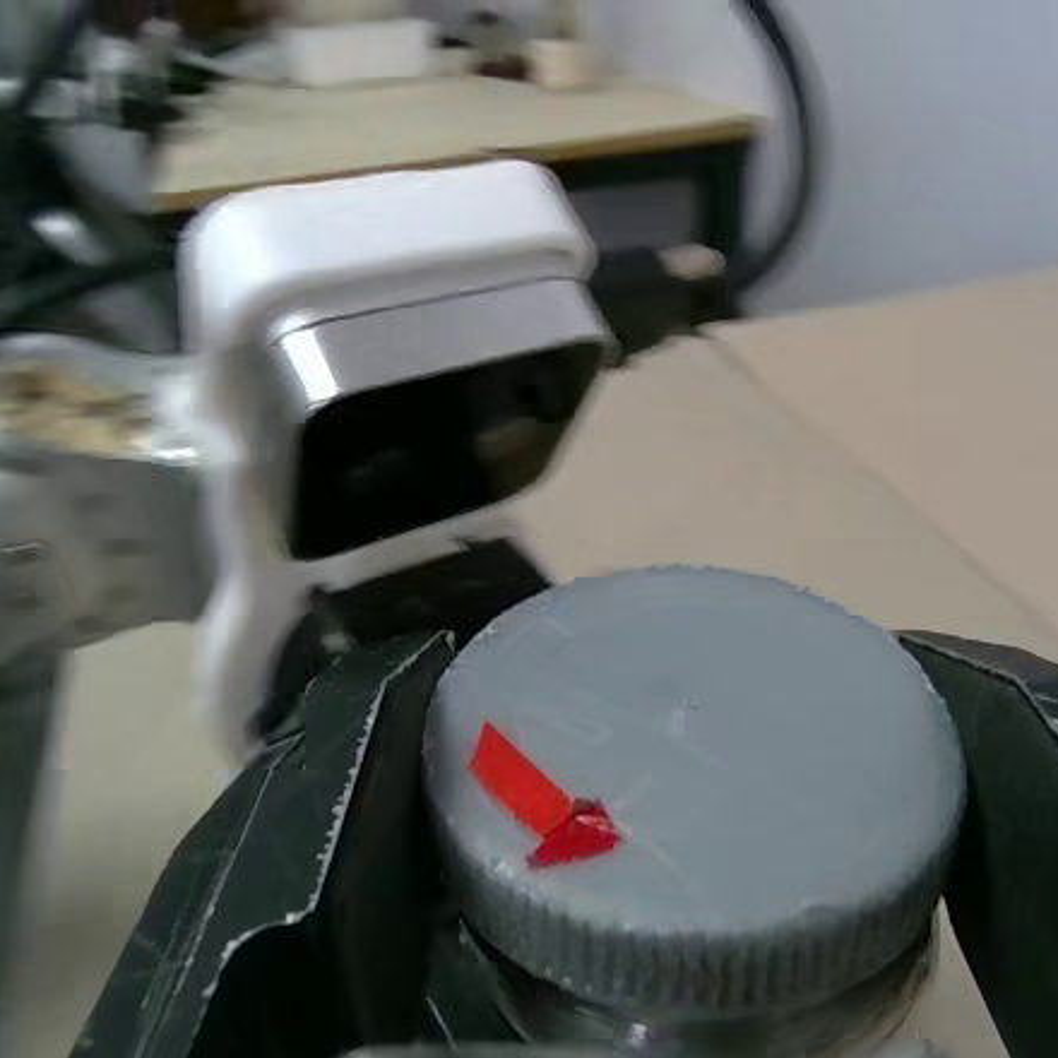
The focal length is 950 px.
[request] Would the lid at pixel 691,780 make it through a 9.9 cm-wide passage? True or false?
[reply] true
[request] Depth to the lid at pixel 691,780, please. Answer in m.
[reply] It's about 0.078 m away.
